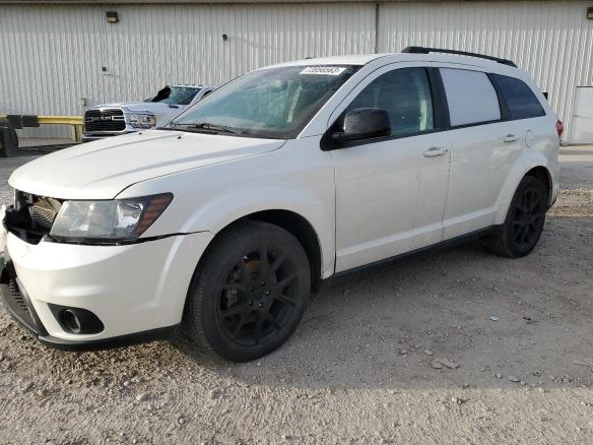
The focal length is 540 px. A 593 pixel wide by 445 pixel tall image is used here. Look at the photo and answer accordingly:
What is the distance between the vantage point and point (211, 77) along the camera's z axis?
1825 centimetres

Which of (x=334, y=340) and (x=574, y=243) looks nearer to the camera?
(x=334, y=340)

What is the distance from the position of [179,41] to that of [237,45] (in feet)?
6.55

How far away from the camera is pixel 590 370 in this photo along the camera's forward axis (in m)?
3.08

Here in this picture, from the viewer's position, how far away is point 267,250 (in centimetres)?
305

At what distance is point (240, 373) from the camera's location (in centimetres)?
299

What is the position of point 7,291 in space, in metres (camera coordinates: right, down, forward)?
(-1.65, 0.39, 3.04)

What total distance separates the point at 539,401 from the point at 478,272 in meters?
2.03

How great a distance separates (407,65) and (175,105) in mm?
8036

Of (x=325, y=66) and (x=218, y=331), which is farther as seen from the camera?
(x=325, y=66)

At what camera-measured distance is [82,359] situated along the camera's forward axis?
3096 mm

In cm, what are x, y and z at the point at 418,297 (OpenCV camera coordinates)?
(93, 57, 412)

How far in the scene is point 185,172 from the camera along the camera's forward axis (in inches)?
107

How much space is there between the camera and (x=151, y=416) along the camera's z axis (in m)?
2.59

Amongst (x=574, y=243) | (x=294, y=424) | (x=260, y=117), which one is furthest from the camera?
(x=574, y=243)

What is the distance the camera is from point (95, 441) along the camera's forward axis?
2397 mm

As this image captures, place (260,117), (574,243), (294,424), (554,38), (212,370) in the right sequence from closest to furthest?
(294,424) < (212,370) < (260,117) < (574,243) < (554,38)

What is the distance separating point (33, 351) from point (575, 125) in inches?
732

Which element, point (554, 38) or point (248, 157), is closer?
point (248, 157)

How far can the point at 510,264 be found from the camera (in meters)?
4.93

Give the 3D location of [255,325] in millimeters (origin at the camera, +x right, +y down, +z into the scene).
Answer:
(-240, 601, 3123)

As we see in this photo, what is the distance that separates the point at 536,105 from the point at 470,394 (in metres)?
3.33

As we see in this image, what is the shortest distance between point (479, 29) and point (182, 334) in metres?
16.9
